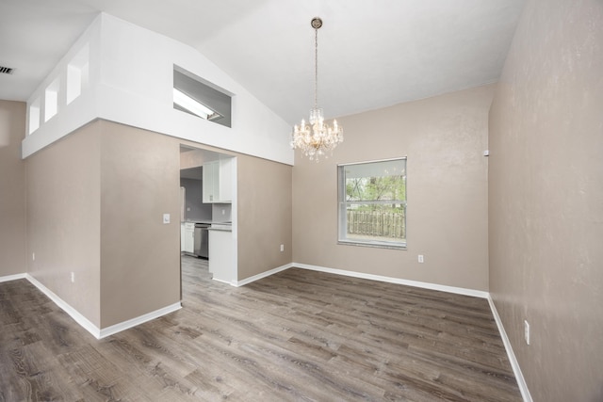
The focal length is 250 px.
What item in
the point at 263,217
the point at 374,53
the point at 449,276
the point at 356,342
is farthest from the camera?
the point at 263,217

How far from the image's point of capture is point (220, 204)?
5.83 metres

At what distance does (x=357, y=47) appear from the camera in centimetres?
313

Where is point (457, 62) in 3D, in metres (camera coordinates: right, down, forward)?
(2.00, -1.77, 3.18)

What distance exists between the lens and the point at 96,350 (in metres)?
2.31

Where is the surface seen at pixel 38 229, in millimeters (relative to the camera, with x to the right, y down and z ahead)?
(-4333, 465, 4086)

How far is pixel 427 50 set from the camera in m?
3.05

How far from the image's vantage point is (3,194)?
4398 mm

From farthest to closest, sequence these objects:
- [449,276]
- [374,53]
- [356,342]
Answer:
[449,276]
[374,53]
[356,342]

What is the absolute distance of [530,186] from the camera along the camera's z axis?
168cm

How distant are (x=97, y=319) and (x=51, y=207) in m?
2.11

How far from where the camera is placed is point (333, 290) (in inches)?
155

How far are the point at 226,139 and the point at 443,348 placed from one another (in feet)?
12.4

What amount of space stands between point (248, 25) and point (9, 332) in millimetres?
4313

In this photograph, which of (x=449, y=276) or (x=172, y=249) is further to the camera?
(x=449, y=276)

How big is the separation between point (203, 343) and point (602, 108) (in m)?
3.10

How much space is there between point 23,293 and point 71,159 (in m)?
2.57

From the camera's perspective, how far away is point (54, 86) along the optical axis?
371 cm

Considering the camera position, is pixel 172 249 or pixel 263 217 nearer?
pixel 172 249

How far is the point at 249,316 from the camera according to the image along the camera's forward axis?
9.93 feet

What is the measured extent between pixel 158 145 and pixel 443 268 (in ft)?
14.3

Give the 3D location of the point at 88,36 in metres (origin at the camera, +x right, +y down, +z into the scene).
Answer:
(-2.38, -1.84, 2.78)

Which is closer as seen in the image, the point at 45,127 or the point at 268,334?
the point at 268,334
